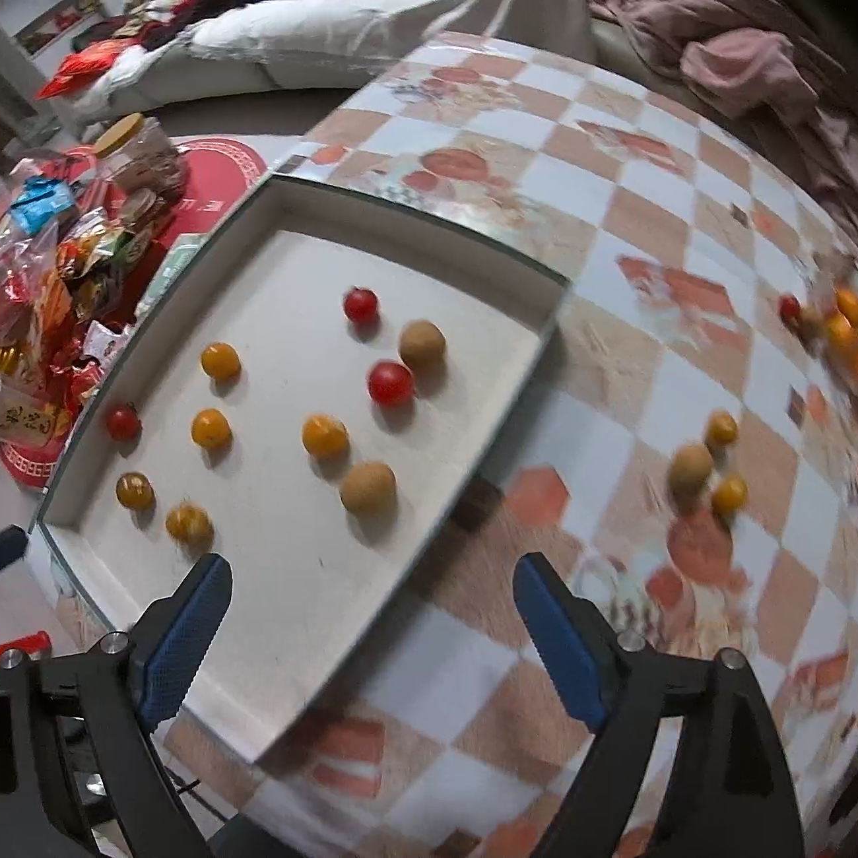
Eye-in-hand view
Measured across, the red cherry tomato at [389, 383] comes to 2 cm.
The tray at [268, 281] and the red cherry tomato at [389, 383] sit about 12 cm from each other.
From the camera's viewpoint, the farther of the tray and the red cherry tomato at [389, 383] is the tray.
